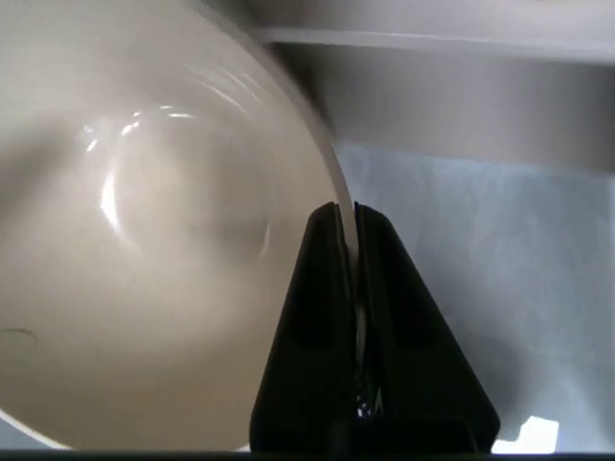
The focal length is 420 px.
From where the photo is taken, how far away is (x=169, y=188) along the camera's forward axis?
0.167m

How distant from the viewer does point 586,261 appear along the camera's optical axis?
0.561 meters

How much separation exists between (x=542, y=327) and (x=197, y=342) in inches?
22.18

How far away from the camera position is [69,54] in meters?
0.135

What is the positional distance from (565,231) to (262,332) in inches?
21.81

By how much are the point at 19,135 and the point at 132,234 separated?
0.052m

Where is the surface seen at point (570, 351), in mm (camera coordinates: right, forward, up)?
(365, 568, -168)

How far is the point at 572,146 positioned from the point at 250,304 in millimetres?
427

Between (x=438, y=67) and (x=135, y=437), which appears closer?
(x=135, y=437)

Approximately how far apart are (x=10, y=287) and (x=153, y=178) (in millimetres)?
65

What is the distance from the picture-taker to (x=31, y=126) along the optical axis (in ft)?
0.481

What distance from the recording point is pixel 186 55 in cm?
13.2

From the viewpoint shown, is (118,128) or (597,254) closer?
(118,128)

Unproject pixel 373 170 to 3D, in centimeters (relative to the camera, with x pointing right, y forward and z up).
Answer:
(10.1, 63.6, 9.1)

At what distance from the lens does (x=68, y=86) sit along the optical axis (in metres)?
0.143

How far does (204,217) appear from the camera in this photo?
167mm

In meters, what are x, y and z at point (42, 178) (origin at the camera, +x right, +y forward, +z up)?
(-0.098, 0.157, 0.019)

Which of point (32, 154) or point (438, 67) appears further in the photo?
point (438, 67)

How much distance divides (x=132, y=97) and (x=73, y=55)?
0.022 meters

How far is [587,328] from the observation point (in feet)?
1.849

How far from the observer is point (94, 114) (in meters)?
0.154
